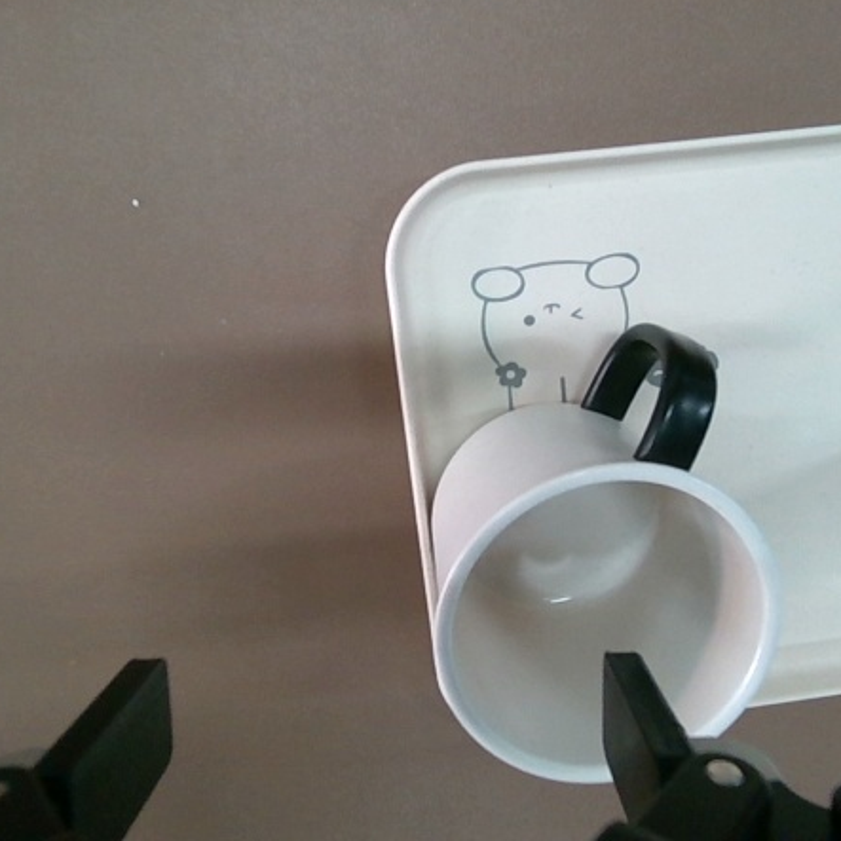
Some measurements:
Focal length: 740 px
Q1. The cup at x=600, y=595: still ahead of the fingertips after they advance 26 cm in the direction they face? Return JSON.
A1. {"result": false}

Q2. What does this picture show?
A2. A white mug with a black handle sits on a pale tray decorated with a cartoon animal, on a brown surface, with black gripper fingers at the bottom edge.

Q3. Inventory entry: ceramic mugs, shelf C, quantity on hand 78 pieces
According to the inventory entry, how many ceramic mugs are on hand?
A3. 78 pieces

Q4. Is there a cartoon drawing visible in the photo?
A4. Yes, a simple line-drawn cartoon animal is visible.

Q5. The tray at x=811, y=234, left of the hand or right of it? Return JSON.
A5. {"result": "right"}

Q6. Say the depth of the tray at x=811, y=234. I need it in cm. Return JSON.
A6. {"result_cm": 26.0}

